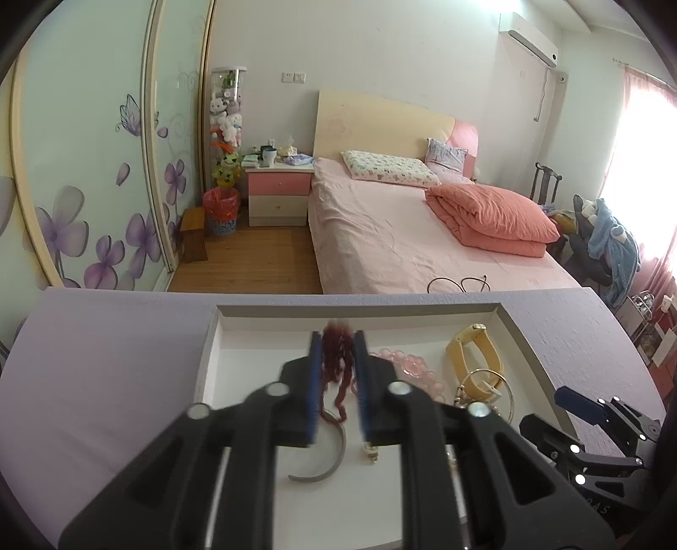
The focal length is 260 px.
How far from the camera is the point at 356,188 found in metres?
1.471

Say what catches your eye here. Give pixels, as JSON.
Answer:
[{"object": "dark red beaded strand", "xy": [337, 364]}]

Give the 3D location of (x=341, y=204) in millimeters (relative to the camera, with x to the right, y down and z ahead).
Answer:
(22, -360, 1272)

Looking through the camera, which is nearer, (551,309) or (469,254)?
(551,309)

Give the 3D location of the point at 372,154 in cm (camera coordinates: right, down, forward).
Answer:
(26.4, -92.7, 181.2)

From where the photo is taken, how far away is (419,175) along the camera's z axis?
163.8 centimetres

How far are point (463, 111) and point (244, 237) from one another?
216.9 cm

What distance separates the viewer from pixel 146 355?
195 millimetres

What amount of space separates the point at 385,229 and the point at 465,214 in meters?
0.415

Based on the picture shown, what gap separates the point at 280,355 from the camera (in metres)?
0.225

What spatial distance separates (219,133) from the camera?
58.31 inches

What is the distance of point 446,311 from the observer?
0.272m

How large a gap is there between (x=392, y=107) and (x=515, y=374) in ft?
6.784

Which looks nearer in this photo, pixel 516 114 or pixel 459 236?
pixel 459 236

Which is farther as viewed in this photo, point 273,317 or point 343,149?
point 343,149

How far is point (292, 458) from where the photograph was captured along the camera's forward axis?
0.154 metres

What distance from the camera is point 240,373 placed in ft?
0.669

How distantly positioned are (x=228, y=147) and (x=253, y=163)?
0.791 feet
